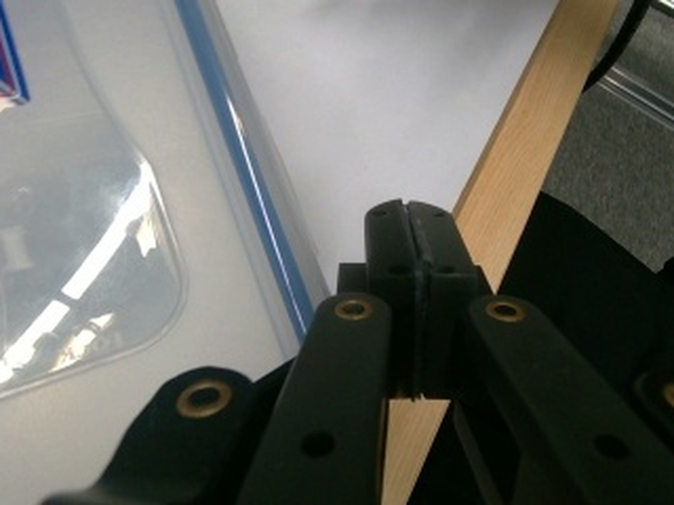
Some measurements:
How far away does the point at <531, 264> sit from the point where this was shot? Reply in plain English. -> Maybe 304 millimeters.
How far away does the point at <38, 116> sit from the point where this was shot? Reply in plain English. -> Maybe 164 millimeters.
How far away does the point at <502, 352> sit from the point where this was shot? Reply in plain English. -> Maybe 67 millimeters.
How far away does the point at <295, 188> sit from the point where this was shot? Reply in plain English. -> Maybe 171 millimeters.
